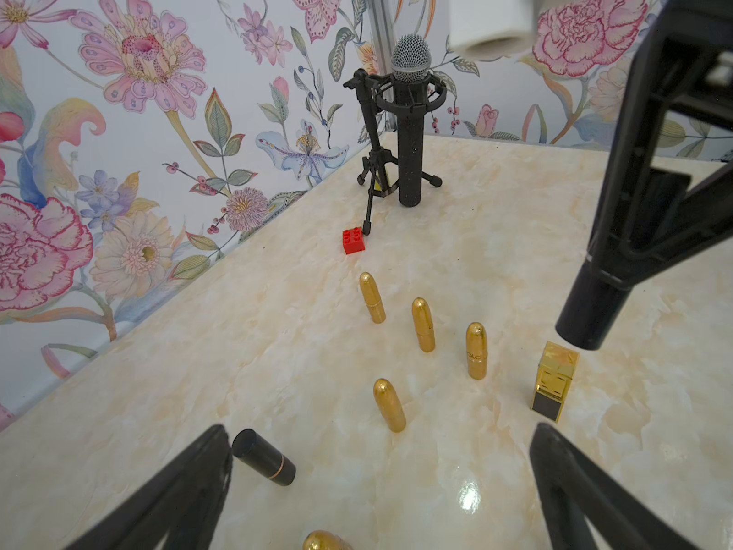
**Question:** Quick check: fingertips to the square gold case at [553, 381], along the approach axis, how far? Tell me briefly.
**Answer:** 4.4 inches ahead.

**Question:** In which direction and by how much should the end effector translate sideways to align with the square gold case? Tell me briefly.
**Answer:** 5.2 inches to the right or so.

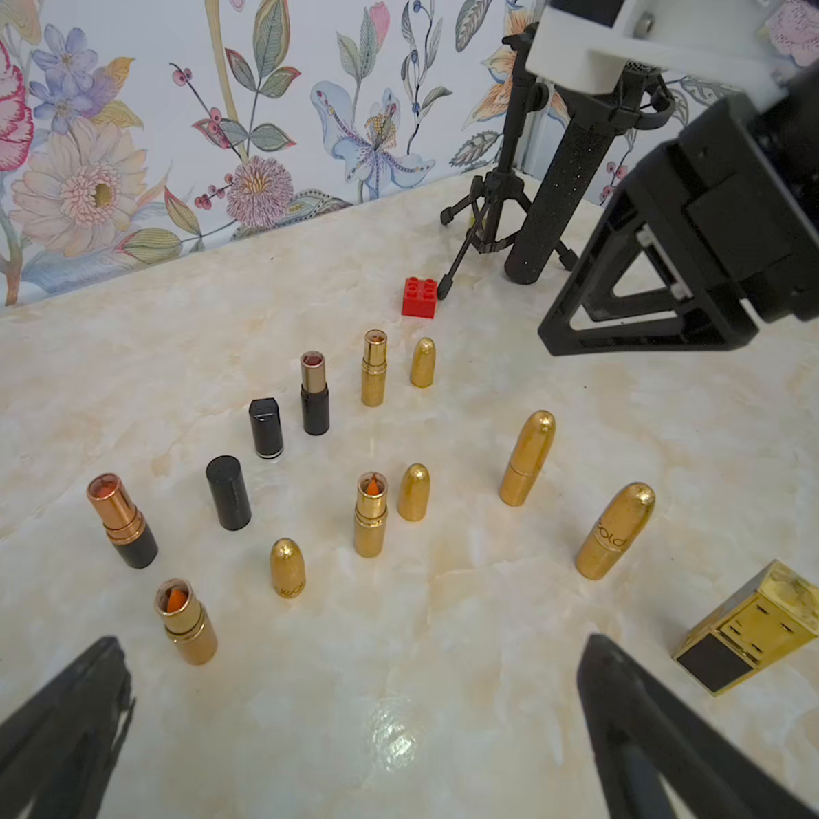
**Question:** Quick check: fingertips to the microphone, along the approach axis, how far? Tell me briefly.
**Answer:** 15.8 inches ahead.

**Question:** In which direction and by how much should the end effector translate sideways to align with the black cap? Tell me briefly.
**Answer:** 2.9 inches to the left or so.

